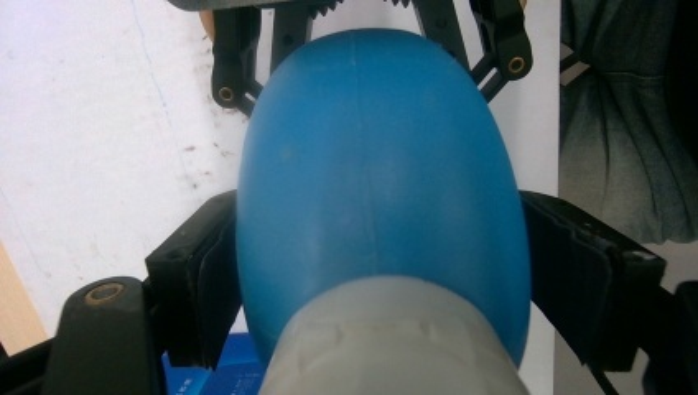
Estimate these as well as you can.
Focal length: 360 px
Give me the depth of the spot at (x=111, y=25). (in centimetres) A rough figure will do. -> 27
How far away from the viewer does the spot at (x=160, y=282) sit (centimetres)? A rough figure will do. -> 7
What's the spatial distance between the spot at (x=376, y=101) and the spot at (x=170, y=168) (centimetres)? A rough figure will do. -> 28
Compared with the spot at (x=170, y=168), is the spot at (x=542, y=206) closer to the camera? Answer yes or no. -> yes
